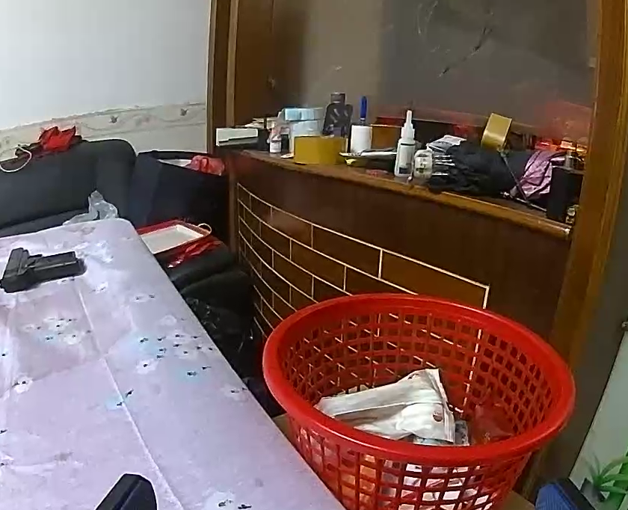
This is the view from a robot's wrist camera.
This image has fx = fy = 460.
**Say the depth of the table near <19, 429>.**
25.8 cm

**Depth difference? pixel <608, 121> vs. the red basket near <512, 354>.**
8.3 cm

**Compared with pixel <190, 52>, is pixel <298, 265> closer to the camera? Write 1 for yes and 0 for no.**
1

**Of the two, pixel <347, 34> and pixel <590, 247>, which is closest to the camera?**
pixel <590, 247>

